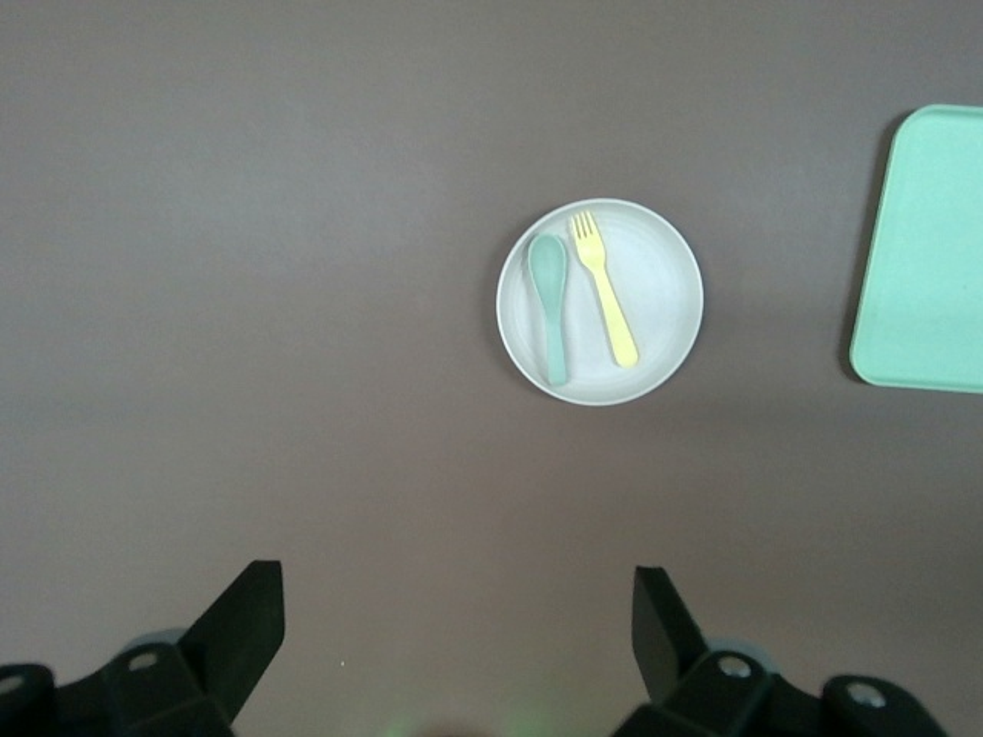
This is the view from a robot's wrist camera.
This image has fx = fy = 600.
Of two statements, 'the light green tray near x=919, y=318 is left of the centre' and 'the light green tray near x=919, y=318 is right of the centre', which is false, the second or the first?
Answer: the first
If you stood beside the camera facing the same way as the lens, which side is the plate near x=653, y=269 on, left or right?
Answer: right
